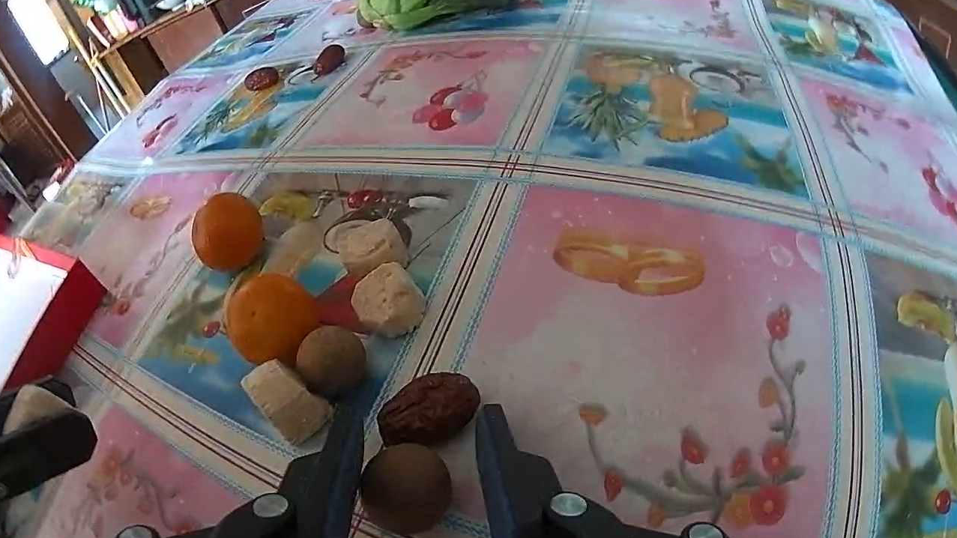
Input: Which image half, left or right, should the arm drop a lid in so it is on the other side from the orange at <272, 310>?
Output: right
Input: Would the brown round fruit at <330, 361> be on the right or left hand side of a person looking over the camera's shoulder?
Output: left
